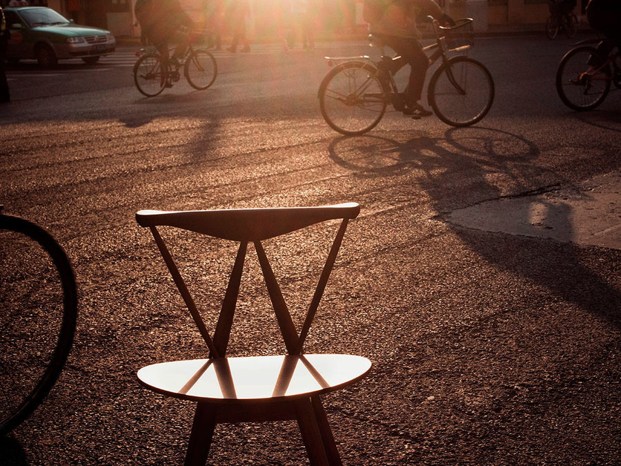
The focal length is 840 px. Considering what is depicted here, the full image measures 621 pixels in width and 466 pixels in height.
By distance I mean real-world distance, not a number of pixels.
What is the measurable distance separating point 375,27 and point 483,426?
23.9 feet

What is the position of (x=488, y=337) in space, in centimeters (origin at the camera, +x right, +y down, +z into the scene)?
(86, 50, 405)

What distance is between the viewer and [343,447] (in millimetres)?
3041

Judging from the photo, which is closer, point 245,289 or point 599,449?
point 599,449

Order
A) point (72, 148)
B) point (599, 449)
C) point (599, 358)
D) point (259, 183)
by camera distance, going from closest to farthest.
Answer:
point (599, 449), point (599, 358), point (259, 183), point (72, 148)

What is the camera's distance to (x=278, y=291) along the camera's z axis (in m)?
2.44

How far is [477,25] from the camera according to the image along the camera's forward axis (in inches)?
1569

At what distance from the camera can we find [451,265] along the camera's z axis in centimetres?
518

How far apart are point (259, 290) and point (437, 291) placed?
3.31 ft

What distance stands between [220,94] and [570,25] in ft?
68.2

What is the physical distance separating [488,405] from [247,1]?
34783 mm

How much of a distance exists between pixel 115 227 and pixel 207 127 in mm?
5013

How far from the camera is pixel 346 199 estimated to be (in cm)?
682

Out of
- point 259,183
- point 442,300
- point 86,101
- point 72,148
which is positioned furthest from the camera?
point 86,101

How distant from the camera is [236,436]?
315cm

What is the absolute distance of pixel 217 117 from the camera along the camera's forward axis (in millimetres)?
12016

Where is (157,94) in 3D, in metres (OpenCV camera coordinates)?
(-2.75, -2.50, 15.16)

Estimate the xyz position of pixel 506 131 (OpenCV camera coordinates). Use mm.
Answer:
(2341, -1210, 10047)

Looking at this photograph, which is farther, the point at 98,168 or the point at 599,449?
the point at 98,168

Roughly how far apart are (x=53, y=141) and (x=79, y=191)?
2998 millimetres

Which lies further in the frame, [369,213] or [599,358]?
[369,213]

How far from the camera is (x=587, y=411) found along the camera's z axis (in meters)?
3.28

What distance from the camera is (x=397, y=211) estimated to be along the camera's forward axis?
21.3ft
